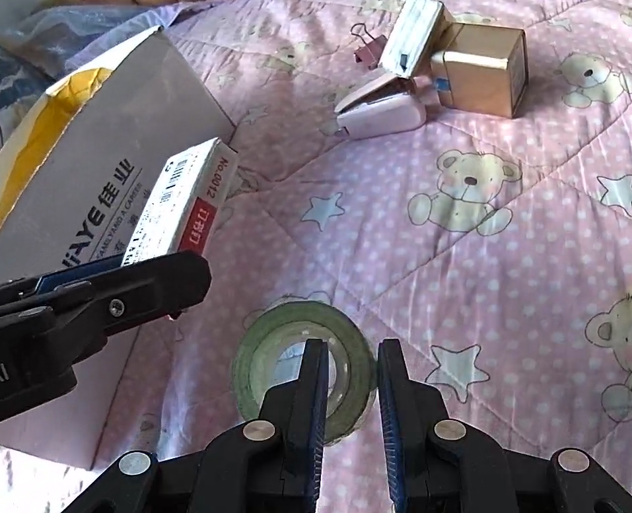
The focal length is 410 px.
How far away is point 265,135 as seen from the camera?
318 millimetres

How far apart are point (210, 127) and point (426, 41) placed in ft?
0.611

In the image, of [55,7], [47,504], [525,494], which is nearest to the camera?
[525,494]

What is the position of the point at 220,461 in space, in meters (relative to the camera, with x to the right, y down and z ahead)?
(-0.019, 0.039, 0.070)

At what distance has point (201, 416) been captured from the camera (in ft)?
0.682

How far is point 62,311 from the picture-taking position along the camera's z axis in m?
0.090

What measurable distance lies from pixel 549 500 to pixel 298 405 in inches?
2.32

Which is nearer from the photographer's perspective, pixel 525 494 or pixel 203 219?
pixel 525 494

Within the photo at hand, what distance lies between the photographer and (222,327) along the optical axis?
0.234 metres

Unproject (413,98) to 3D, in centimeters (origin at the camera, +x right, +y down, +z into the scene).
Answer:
(6.2, -10.2, 24.2)

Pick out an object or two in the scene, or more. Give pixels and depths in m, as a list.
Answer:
- carton (101, 152): 0.230 m
- green tape roll (275, 337): 0.129 m

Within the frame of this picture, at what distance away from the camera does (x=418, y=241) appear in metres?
0.211

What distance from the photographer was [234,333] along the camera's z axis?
0.229 m

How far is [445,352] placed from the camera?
6.89 inches

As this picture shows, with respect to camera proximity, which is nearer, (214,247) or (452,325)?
(452,325)

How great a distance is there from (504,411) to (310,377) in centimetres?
10.0

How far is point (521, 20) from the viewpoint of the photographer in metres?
0.273

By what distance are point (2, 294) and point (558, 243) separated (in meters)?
0.249
